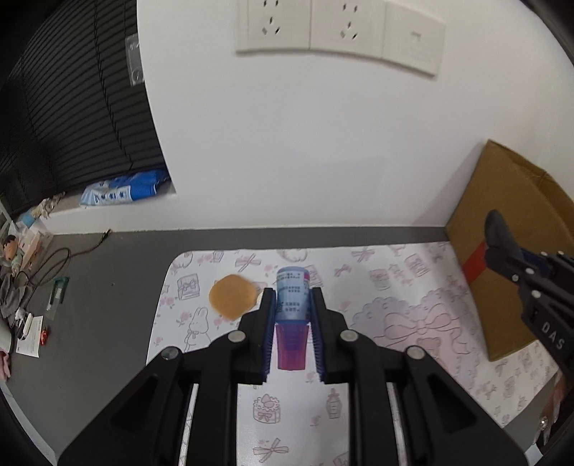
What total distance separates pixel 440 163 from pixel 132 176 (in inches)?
21.24

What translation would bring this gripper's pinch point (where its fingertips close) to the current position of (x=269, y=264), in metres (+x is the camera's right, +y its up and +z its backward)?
(-0.036, -0.008, -0.207)

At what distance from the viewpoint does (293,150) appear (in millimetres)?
282

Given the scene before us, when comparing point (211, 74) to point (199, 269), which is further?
point (199, 269)

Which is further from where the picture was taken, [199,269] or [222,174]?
[199,269]

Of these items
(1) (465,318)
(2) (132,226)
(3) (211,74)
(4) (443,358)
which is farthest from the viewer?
(2) (132,226)

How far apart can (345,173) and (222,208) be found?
20.5 centimetres

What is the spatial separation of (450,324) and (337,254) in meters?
0.22

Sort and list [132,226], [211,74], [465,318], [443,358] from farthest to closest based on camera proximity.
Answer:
[132,226]
[465,318]
[443,358]
[211,74]

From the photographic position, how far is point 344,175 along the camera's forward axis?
0.31m

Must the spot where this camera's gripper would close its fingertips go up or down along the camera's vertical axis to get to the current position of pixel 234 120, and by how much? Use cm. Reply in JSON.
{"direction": "up", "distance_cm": 18.2}

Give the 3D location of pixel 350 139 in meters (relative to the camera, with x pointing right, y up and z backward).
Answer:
(0.078, 0.131, -0.270)

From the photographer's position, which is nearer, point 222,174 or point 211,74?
point 211,74

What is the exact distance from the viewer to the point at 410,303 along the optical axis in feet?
0.94

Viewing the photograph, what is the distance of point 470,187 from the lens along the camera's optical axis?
296 mm

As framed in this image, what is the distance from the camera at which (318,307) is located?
98 millimetres

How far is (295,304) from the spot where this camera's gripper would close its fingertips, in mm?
23

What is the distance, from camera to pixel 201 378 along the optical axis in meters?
0.05

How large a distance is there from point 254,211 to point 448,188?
0.36 metres

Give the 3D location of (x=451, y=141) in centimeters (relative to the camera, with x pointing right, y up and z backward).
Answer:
(25.0, 14.9, -25.5)

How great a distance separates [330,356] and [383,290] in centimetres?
26.8

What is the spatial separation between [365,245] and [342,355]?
313 millimetres

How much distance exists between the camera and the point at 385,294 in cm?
30.0

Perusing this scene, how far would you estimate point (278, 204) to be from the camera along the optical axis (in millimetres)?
355

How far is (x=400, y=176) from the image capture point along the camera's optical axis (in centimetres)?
31.2

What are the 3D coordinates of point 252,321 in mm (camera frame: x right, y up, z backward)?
(-18, -38, -92)

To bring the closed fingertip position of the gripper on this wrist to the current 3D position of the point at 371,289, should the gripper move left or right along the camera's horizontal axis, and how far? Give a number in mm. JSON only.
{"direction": "right", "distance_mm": 118}
